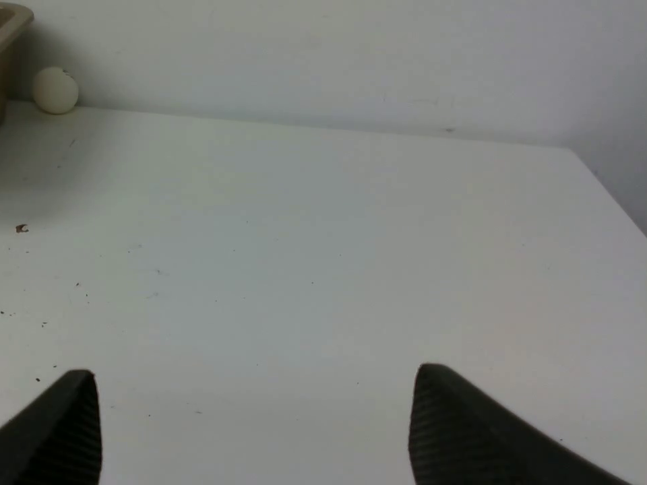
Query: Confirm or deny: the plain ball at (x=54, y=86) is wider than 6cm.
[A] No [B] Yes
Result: [A]
